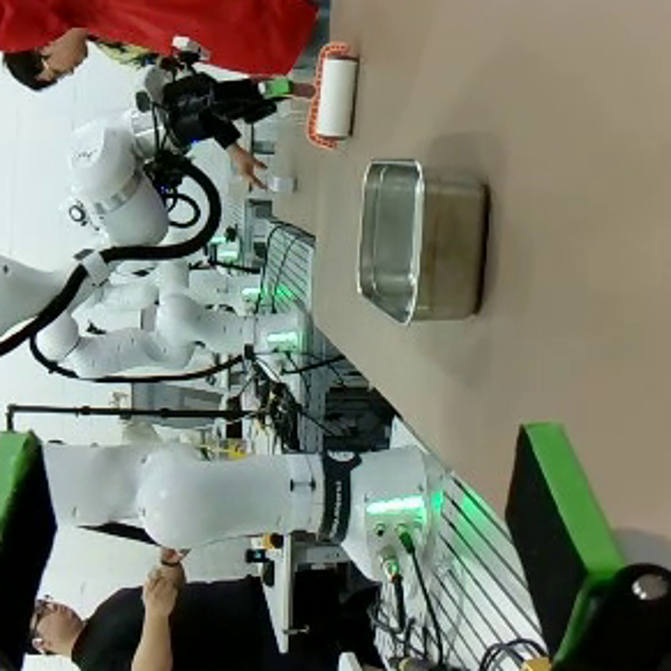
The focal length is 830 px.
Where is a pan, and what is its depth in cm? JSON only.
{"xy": [425, 243], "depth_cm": 59.6}
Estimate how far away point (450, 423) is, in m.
0.669
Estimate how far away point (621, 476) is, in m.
0.409
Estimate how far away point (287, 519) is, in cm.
106.8
